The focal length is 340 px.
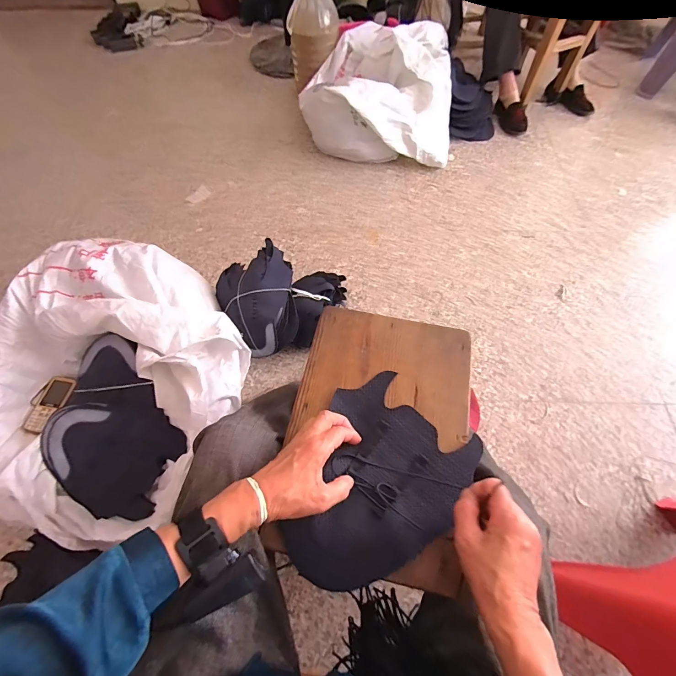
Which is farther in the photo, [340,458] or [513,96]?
[513,96]

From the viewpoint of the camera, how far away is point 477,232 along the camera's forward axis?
45.90 inches

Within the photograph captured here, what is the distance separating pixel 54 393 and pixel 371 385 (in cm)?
71.5

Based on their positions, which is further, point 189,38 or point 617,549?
point 189,38

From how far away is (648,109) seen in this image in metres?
1.515

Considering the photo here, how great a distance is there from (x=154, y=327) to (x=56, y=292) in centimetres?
24.4

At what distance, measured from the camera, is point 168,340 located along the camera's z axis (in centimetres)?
68.3

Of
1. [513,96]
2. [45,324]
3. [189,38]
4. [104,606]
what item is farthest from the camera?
[189,38]

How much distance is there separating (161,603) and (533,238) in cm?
129.4

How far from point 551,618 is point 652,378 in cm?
84.5

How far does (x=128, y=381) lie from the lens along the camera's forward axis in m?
0.690

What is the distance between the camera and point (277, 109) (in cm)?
146.7

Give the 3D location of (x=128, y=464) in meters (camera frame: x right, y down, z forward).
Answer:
(-0.411, 0.249, 0.676)

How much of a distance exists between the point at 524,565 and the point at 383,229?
1.028m

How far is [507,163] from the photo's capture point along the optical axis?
131.5 centimetres

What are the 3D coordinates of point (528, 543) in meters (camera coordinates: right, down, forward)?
(0.171, 0.185, 0.311)

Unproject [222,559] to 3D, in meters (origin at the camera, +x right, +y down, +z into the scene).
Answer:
(-0.106, 0.202, 0.315)

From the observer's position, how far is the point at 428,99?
1.201m

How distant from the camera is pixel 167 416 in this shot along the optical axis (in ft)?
2.313

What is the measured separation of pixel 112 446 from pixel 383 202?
1.068 meters

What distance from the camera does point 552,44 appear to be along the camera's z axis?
4.148 ft

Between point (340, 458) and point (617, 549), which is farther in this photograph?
point (617, 549)

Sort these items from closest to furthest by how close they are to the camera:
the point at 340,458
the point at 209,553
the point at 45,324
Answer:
the point at 209,553 < the point at 340,458 < the point at 45,324
